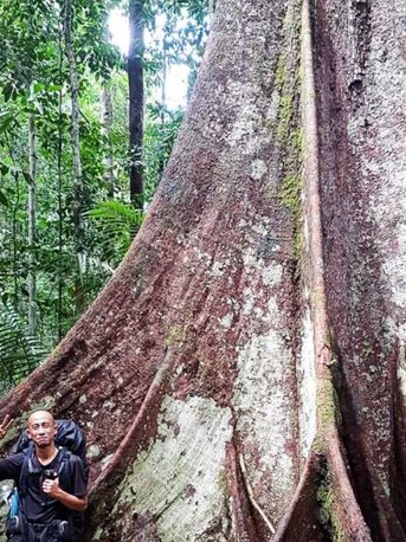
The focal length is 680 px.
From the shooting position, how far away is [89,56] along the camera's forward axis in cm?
1074

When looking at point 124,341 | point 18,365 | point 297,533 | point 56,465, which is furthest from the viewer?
point 18,365

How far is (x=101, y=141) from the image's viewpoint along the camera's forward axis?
36.8 ft

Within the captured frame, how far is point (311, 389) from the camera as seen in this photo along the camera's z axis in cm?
334

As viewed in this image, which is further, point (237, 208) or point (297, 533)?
point (237, 208)

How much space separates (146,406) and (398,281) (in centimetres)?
156

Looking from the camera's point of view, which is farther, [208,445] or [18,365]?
[18,365]

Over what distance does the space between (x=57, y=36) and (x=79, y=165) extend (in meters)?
2.19

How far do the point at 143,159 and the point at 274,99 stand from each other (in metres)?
6.07

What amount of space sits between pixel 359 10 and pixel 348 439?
10.5 feet

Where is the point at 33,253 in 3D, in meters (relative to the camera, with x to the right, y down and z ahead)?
(-2.03, -0.20, 8.19)

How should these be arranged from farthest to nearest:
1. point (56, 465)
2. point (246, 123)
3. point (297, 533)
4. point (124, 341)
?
point (246, 123), point (124, 341), point (56, 465), point (297, 533)

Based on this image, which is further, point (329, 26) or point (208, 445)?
point (329, 26)

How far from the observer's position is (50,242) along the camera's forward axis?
379 inches

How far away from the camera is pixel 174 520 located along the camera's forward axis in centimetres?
331

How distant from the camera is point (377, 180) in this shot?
4263 millimetres

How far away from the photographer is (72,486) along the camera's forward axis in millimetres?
3153

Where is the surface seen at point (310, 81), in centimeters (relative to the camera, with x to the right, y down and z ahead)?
(67, -118, 446)

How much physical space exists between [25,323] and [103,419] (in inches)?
132

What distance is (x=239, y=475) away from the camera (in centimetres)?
336

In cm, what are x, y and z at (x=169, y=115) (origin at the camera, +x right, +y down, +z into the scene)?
(-56, -257, 1171)

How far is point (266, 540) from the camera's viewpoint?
3.11 meters

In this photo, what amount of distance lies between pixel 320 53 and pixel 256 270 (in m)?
1.66
